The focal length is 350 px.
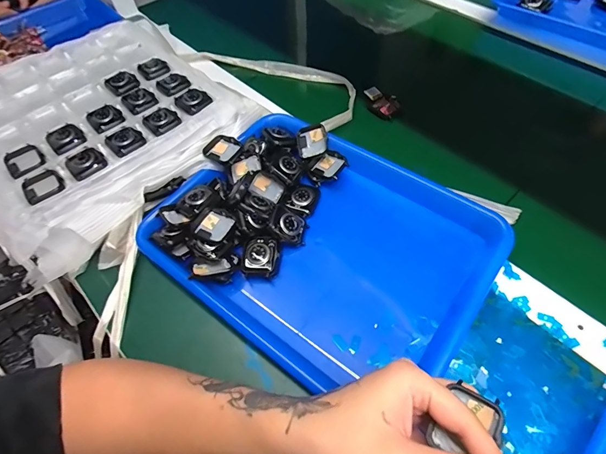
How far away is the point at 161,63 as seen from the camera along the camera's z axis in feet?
1.651

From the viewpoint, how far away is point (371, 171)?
40.6 cm

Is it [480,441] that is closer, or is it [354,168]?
[480,441]

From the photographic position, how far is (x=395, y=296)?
0.358 metres

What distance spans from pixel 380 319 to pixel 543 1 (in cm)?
60.7

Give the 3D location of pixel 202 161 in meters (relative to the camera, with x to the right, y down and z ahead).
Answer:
(-0.122, -0.080, 0.433)

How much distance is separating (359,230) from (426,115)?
2.164m

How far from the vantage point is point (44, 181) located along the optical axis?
401mm

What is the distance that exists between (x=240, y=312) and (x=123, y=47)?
46.2 cm

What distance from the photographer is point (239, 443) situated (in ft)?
0.772

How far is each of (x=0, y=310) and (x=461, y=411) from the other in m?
1.117

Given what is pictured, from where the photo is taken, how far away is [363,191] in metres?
0.405

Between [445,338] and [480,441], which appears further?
[445,338]

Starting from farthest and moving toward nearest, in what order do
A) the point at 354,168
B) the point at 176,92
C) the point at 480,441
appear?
the point at 176,92 → the point at 354,168 → the point at 480,441

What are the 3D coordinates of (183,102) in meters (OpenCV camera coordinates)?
(-0.151, -0.158, 0.450)

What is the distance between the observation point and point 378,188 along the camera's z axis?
401 mm

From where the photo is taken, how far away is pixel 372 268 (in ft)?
1.239

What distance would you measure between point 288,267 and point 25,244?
0.884ft

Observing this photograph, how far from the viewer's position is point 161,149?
419 mm

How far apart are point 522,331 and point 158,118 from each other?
1.508 feet

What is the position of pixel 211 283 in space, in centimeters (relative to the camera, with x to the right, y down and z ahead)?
(-9.2, 5.7, 35.7)

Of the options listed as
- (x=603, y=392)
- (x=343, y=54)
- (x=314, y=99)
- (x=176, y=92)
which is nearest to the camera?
(x=603, y=392)

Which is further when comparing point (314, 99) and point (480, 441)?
point (314, 99)
